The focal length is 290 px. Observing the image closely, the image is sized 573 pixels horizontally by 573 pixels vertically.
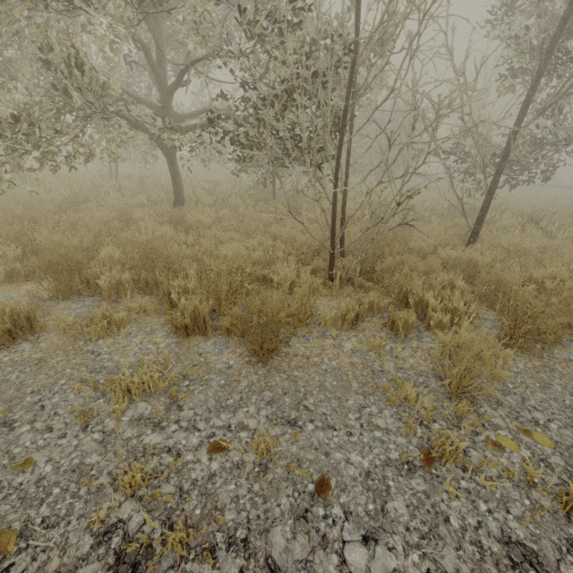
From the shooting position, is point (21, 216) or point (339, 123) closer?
point (339, 123)

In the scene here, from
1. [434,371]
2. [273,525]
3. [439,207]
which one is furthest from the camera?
[439,207]

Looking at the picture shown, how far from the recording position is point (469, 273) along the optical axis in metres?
5.47

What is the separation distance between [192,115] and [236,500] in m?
8.48

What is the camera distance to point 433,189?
56.7 ft

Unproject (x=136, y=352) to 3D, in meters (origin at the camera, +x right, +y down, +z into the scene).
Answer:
(-1.45, 0.64, 2.78)

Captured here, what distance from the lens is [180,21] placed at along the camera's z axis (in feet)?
29.7

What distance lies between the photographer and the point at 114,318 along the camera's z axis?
304 cm

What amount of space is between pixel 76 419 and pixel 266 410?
138cm

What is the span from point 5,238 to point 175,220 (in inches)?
114

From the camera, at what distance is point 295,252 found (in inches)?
208

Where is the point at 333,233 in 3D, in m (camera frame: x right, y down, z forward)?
(0.77, -0.87, 4.67)

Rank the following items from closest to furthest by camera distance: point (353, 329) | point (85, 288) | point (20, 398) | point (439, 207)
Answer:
point (20, 398) → point (353, 329) → point (85, 288) → point (439, 207)

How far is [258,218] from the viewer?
309 inches

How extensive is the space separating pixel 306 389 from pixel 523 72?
10839mm

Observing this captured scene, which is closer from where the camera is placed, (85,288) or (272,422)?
(272,422)

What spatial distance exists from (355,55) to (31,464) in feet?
18.0

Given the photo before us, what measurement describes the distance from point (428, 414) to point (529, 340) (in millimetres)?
1778

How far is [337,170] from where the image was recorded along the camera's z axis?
4.43m

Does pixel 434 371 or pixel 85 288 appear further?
pixel 85 288

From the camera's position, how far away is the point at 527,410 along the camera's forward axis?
246cm

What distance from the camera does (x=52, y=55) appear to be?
537 cm

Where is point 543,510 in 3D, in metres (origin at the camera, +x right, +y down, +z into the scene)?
(1.56, 1.36, 1.74)
